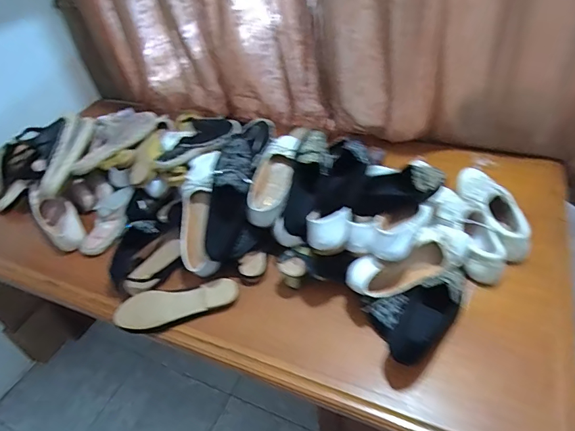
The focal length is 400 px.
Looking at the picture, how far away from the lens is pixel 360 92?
105.5cm

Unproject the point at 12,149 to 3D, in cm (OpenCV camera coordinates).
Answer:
(-77.5, -18.6, 114.1)

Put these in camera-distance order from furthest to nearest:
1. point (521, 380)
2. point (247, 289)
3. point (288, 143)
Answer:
point (288, 143) > point (247, 289) > point (521, 380)

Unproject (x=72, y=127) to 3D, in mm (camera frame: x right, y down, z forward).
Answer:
(-556, -229, 1047)

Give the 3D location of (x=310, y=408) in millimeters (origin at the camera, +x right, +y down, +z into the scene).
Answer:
(75, 634, 1325)

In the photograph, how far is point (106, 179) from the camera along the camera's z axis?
1.049 metres

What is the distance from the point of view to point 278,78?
1.197 metres

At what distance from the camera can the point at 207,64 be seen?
123.8 cm

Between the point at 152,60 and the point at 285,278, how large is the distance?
1.020m

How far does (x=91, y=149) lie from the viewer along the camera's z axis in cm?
104.3

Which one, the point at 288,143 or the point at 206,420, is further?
the point at 206,420

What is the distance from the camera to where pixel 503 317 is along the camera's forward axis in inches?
28.06

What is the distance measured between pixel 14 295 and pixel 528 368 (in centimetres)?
157.8

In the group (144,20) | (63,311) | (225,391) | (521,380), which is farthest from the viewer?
(63,311)

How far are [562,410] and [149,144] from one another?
3.357ft

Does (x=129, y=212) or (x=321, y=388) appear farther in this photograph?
(x=129, y=212)

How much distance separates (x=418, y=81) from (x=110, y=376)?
148.1 cm

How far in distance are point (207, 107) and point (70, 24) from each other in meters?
0.608

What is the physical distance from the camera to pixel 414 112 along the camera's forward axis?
1.063m

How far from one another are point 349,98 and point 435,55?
234 millimetres

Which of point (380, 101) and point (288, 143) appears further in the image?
point (380, 101)

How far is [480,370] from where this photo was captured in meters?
0.662

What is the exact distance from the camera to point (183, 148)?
0.927 meters
